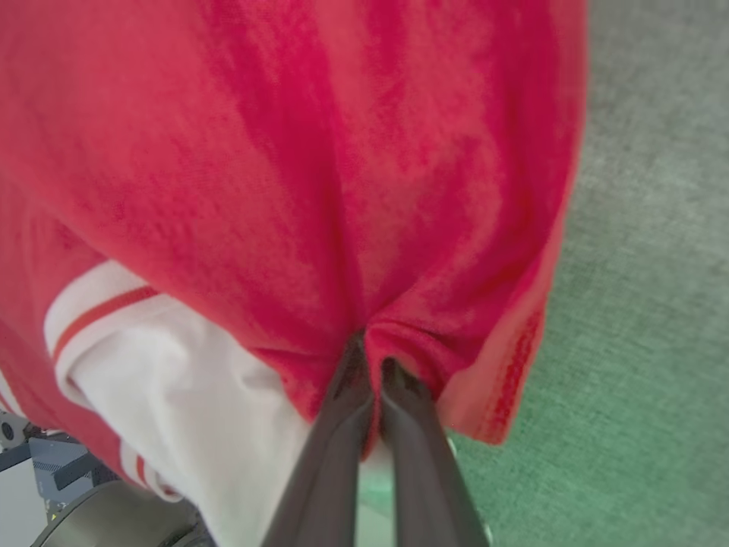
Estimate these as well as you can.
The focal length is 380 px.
Measured from the camera, point x=539, y=374 is 86 millimetres away.
Point x=604, y=83 lies at roughly 66 millimetres from the camera.
The z-distance from the camera to point x=558, y=317 is 80 millimetres.
The image puts point x=686, y=472 at a depth of 80 millimetres.
Point x=611, y=65 is at a depth of 65 millimetres.
Measured from the camera, point x=608, y=108 is 67 millimetres away.
